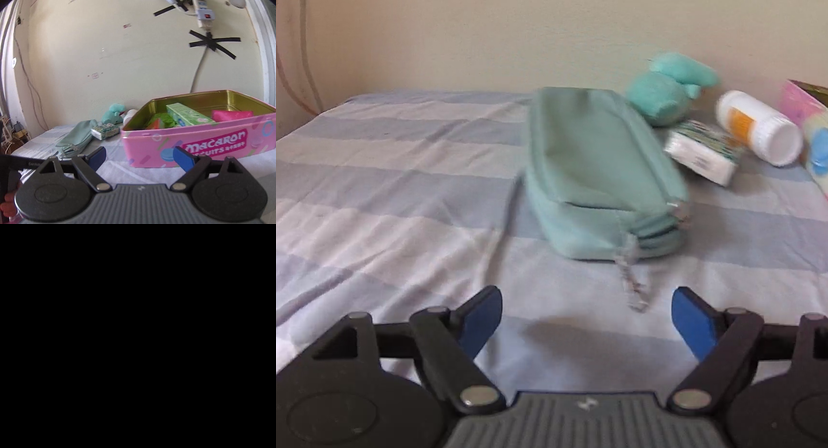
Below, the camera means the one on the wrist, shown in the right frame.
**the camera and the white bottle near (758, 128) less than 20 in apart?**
Yep.

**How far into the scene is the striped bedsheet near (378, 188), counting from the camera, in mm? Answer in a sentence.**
The distance between the lens and the striped bedsheet near (378, 188) is 276 mm.

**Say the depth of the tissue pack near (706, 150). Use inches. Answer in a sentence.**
In this image, the depth of the tissue pack near (706, 150) is roughly 9.7 in.

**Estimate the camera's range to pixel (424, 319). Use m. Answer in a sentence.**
The range from the camera to pixel (424, 319) is 0.093 m.

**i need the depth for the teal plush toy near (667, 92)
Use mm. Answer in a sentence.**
The teal plush toy near (667, 92) has a depth from the camera of 336 mm.

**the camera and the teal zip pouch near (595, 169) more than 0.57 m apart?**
Nope.

